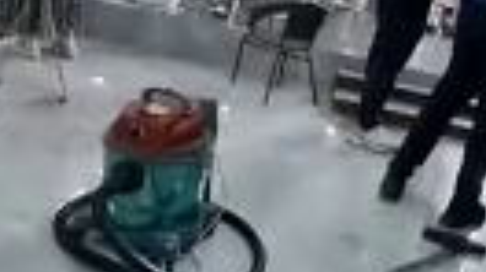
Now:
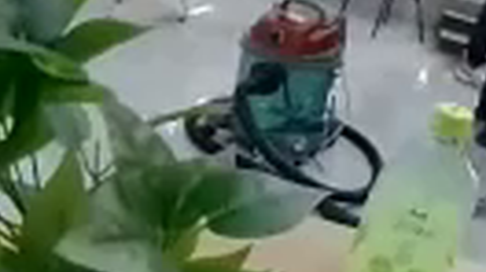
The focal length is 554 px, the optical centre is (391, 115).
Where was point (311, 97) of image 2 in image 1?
[181, 190]
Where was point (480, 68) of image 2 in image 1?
[374, 130]
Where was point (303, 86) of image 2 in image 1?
[171, 180]
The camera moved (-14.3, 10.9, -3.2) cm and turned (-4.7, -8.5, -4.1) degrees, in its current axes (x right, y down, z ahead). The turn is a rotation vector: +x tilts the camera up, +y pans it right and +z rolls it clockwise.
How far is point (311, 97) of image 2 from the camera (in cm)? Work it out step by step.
In image 1: (181, 190)
Lens distortion: too large to triangulate
Depth by eye ≈ 166.3 cm
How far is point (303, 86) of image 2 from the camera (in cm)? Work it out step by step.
In image 1: (171, 180)
Lens distortion: too large to triangulate
Depth by eye ≈ 162.5 cm
